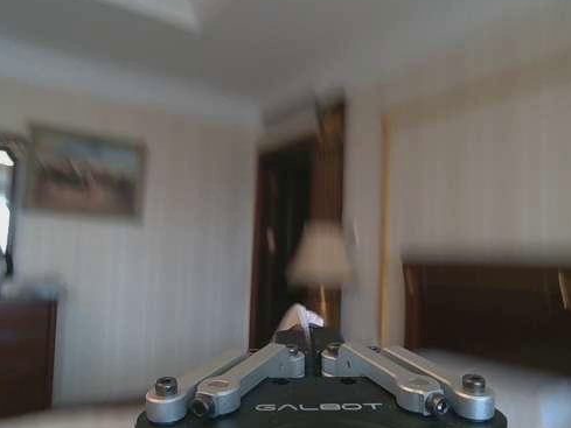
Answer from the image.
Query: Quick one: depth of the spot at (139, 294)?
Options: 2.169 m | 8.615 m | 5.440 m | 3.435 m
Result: 3.435 m
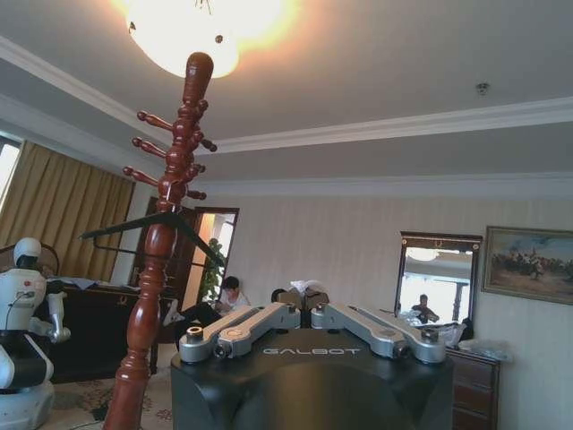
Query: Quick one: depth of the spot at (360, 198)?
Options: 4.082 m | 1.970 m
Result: 4.082 m
